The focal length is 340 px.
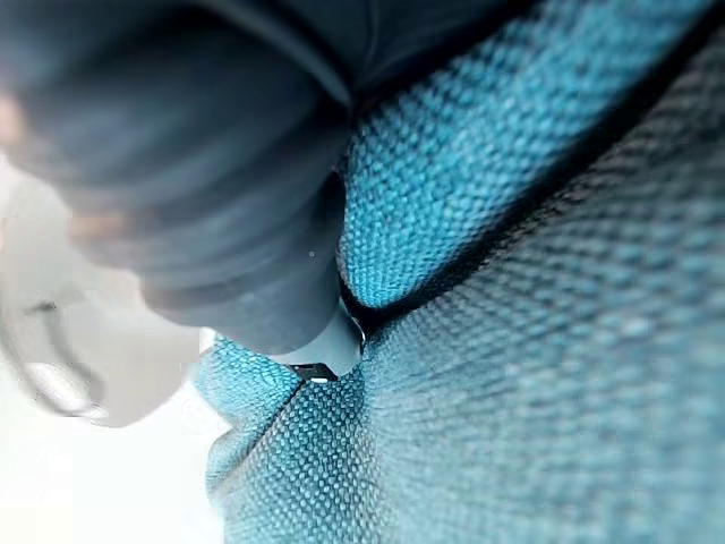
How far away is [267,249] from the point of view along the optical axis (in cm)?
6.1

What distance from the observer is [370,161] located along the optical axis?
2.74 inches

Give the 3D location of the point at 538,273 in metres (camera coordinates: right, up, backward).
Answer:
(0.033, 0.002, -0.061)

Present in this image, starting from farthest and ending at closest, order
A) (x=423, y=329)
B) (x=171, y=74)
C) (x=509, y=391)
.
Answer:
(x=423, y=329)
(x=509, y=391)
(x=171, y=74)

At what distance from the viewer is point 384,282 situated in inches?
3.29

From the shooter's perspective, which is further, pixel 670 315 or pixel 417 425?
pixel 417 425

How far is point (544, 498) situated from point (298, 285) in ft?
0.18

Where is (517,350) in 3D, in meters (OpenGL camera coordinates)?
(0.029, -0.011, -0.061)

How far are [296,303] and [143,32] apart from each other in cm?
5.0

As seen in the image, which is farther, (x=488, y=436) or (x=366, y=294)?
(x=366, y=294)

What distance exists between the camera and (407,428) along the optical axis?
0.270ft

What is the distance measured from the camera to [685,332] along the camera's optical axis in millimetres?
42

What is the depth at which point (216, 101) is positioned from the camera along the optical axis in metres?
0.04

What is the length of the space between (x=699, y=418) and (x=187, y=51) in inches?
2.91

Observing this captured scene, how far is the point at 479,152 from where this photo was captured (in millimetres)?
60

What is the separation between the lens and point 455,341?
73mm

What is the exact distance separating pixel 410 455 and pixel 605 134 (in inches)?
2.92

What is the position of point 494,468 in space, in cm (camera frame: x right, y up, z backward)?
(2.5, -3.2, -6.1)

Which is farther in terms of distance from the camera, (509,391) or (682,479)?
(509,391)

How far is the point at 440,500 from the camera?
0.234ft

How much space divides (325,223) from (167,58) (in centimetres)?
3.6

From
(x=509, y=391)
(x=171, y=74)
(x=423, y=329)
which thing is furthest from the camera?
(x=423, y=329)

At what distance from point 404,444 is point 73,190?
8.1 centimetres
